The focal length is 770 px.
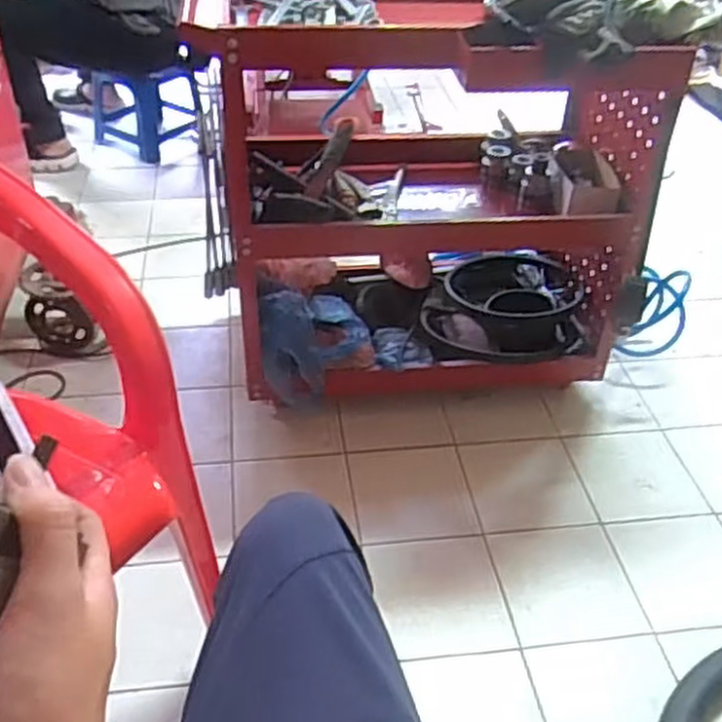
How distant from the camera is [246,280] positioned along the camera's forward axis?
3.907ft

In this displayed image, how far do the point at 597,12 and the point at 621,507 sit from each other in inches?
29.98

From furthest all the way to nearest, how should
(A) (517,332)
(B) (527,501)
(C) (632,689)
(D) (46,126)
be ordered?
1. (D) (46,126)
2. (A) (517,332)
3. (B) (527,501)
4. (C) (632,689)

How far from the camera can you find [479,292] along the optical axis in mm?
1610

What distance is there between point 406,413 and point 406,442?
71 mm

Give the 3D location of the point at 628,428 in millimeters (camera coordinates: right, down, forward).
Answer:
(485, 121, 1402)

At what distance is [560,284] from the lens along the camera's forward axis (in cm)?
153.9

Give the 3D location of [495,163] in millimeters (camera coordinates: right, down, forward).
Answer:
(236, -347, 1344)

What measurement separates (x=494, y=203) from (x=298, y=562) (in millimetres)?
934

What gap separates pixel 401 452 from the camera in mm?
1341

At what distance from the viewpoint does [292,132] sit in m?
2.266

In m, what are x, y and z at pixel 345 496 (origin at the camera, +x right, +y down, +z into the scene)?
(-0.026, 0.222, 1.266)

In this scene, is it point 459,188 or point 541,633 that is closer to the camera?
point 541,633

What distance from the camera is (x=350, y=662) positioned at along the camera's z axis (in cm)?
50.1

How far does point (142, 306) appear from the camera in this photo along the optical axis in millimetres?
764

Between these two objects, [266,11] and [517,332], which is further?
[517,332]

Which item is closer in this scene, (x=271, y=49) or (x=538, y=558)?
(x=538, y=558)

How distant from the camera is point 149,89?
6.517 ft

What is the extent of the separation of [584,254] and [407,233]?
1.121ft

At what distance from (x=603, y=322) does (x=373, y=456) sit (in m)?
0.473

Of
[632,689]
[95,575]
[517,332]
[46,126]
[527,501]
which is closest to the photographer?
[95,575]

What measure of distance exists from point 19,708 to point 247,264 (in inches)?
37.94

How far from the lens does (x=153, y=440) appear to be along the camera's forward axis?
818 millimetres
